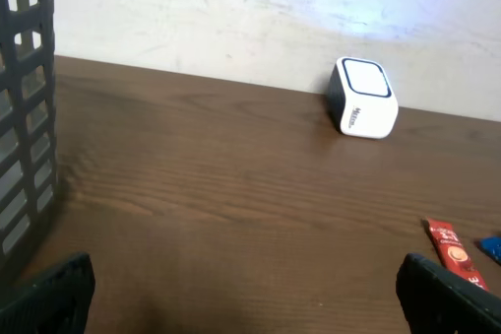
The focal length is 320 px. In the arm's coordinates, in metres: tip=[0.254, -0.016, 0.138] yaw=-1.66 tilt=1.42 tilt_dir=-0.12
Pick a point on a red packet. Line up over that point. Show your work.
Red packet: at (452, 253)
Where the gripper would land: below the picture
Offset right in the picture ≈ 0.238 m
Offset up in the picture ≈ 0.146 m
Picture right, in the arm's axes = (cos(yaw), sin(yaw)) = (cos(-1.66), sin(-1.66)) = (-0.089, -0.996)
Picture up, in the arm's axes = (-sin(yaw), cos(yaw)) = (0.996, -0.089)
Move = offset right × picture right + offset up × picture up = 0.238 × (-0.089, -0.996) + 0.146 × (0.996, -0.089) = (0.124, -0.250) m
Goal = tip + move = (0.254, -0.016) + (0.124, -0.250) = (0.378, -0.266) m
Length of the move = √(0.124² + (-0.250)²) = 0.279 m
Lined up before moving (within 0.02 m)? 0.279 ≥ 0.02, so no
